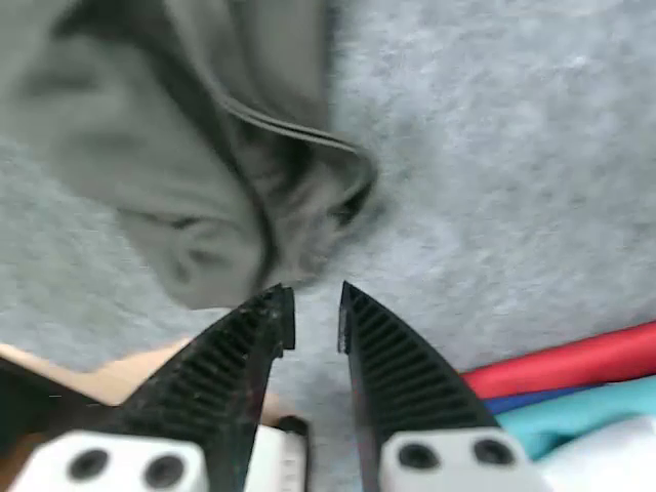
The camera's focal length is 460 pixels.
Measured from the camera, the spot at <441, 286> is 21.2 centimeters away.
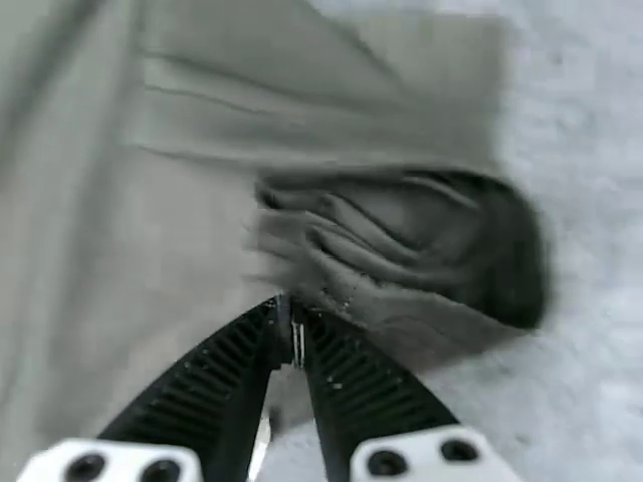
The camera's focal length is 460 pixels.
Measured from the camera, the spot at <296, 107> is 14.0 centimeters away.
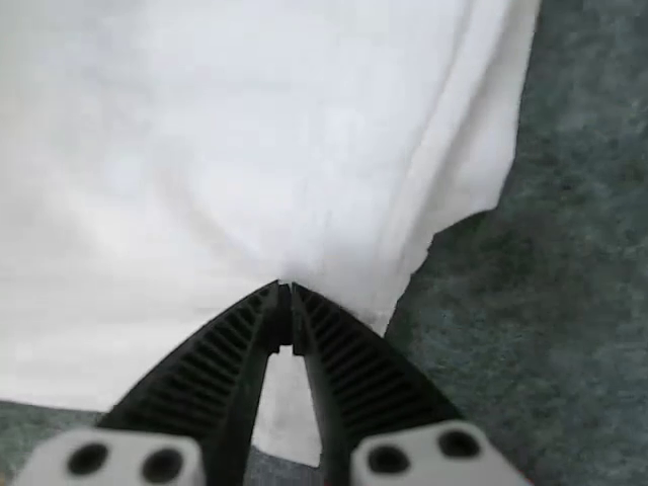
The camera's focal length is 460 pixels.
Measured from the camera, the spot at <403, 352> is 15.0 centimeters away.
